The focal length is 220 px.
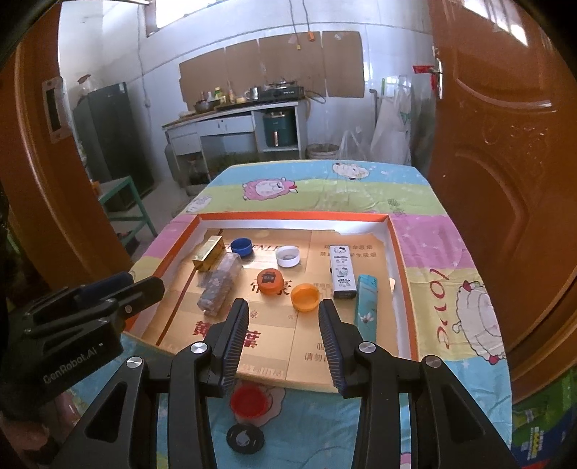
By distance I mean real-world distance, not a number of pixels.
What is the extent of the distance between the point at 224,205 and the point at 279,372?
34.4 centimetres

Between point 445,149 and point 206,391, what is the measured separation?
99.6 centimetres

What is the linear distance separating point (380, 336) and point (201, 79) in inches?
98.23

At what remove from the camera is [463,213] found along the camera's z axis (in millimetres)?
598

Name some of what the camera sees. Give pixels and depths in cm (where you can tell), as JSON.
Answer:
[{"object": "red cap", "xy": [249, 400], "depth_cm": 15.1}, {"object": "open orange cap", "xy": [305, 296], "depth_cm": 22.8}, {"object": "black ring", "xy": [245, 437]}, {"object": "teal lighter", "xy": [365, 307], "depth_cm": 20.6}, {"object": "white Hello Kitty case", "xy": [342, 270], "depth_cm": 24.6}]

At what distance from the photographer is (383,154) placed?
1.268 metres

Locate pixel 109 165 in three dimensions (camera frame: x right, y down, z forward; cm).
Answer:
(-194.3, -79.3, 178.3)

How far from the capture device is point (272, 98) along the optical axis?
4.460 ft

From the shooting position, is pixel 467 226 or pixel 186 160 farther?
pixel 186 160

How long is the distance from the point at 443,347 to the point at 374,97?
2029 mm

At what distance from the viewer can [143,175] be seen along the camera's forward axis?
231.7 cm

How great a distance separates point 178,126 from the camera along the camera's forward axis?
5.234 feet

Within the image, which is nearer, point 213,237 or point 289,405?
point 289,405

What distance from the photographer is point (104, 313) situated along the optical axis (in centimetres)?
8.5

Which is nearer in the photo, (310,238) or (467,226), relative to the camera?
(310,238)

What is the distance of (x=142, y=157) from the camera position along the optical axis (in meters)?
2.254

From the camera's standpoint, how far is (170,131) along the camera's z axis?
164.7 centimetres

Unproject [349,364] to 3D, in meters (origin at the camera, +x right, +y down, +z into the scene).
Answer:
(0.022, 0.046, 0.069)
